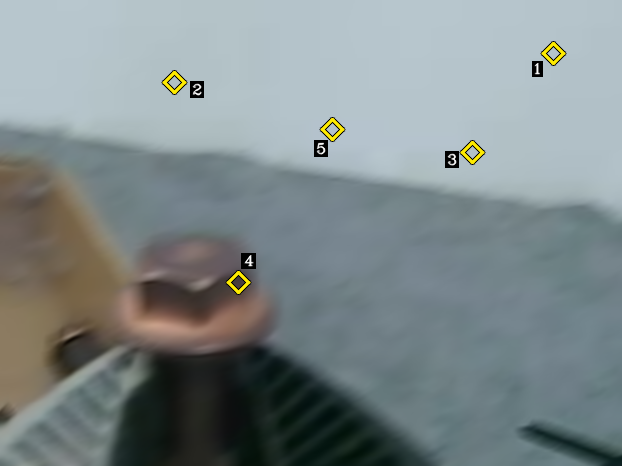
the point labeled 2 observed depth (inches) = 23.6
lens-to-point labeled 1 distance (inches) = 29.6
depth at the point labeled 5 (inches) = 27.3
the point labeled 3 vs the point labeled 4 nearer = point labeled 4
